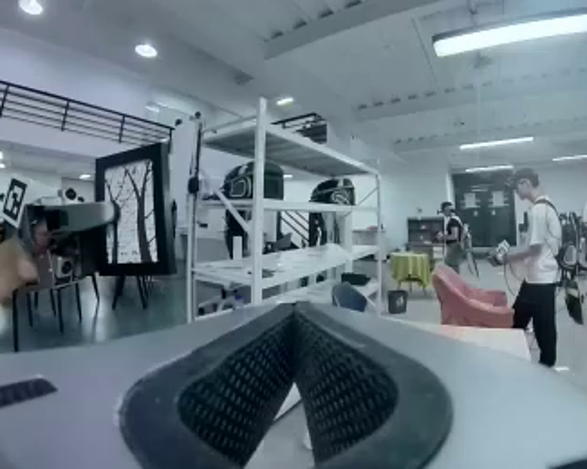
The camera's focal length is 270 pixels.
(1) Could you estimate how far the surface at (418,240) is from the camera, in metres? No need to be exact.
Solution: Roughly 5.87 m
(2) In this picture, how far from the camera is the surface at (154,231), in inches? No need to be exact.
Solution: Roughly 12 in
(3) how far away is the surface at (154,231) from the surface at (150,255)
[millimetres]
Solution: Roughly 29 mm
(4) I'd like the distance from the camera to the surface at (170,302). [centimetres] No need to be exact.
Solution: Roughly 334 cm
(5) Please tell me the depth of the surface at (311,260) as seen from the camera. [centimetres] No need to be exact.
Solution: Roughly 214 cm
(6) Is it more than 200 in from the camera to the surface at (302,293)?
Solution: No
